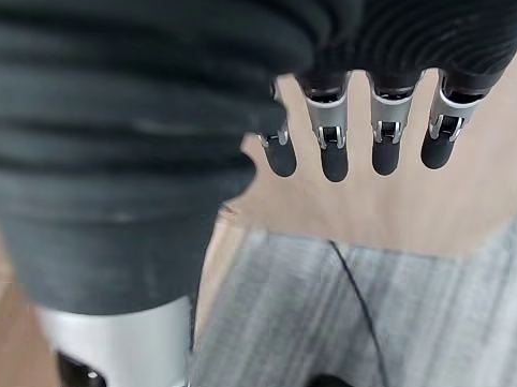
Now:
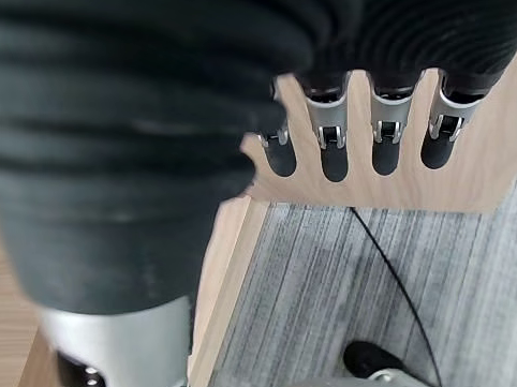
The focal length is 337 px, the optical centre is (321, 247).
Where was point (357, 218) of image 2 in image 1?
[335, 250]
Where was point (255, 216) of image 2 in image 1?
[231, 238]
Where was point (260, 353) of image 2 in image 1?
[223, 380]
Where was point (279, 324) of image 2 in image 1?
[246, 351]
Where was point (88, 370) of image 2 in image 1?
on the gripper
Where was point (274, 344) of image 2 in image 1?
[238, 372]
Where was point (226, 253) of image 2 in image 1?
hidden
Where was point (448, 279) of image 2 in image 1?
[419, 318]
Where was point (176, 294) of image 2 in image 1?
on the gripper
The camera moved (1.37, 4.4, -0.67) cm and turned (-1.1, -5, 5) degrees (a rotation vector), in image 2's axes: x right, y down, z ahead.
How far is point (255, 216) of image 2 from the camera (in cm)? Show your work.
Match in image 1: (231, 238)
Lens distortion: small
Corrected for the turn = (231, 238) rotated by (1.1, 5, -5) degrees = (261, 238)
Disparity in y = 238 − 216 = 22 px
Pixels from centre = 238 − 247 = -9 px
Depth = (focal length × move down − pixels from centre × move ahead) ÷ disparity = (337 × 4.4 − (-9) × (-0.67)) ÷ 22 = (1482.8 − 6.03) ÷ 22 = 1476.77 ÷ 22 = 67.1 cm
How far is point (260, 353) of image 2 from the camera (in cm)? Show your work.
Match in image 1: (223, 380)
Lens distortion: small
Corrected for the turn = (223, 380) rotated by (1.1, 5, -5) degrees = (266, 377)
Disparity in y = 377 − 353 = 24 px
Pixels from centre = 377 − 247 = 130 px
Depth = (focal length × move down − pixels from centre × move ahead) ÷ disparity = (337 × 4.4 − 130 × (-0.67)) ÷ 24 = (1482.8 − (-87.1)) ÷ 24 = 1569.9 ÷ 24 = 65.4 cm
